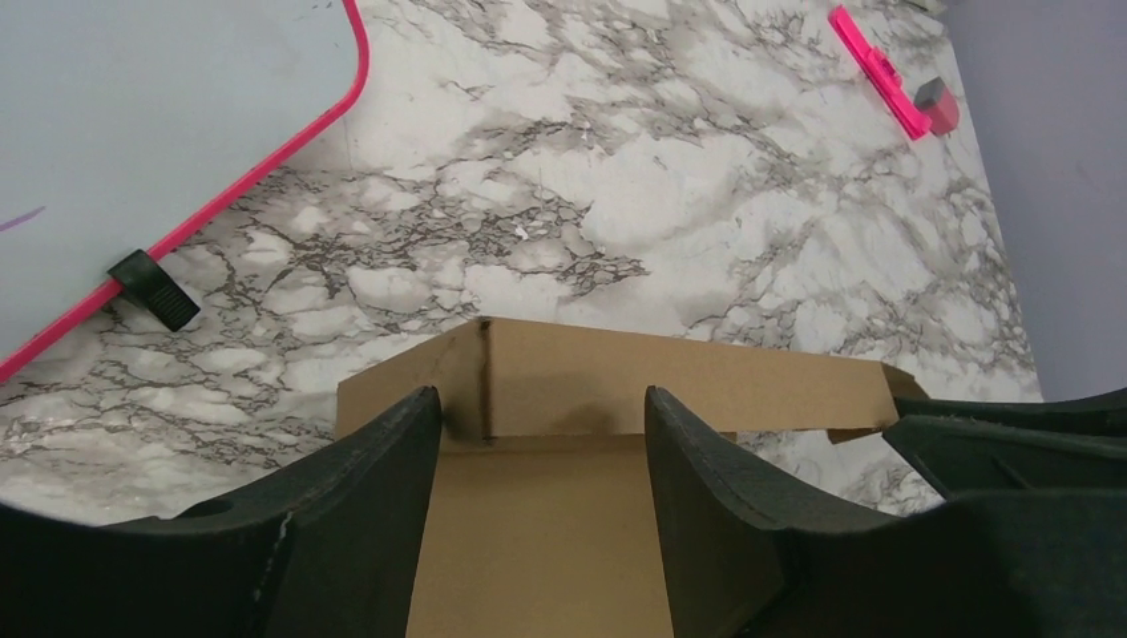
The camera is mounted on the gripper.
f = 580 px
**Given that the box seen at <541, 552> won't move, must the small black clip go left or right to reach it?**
right

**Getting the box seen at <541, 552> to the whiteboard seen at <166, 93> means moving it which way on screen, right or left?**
left

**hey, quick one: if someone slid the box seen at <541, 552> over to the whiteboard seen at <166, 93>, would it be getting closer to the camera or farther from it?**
closer

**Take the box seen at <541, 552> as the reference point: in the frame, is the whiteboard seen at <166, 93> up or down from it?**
up

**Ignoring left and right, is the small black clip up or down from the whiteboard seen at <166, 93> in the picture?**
down

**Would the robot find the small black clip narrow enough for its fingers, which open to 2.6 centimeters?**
Yep.

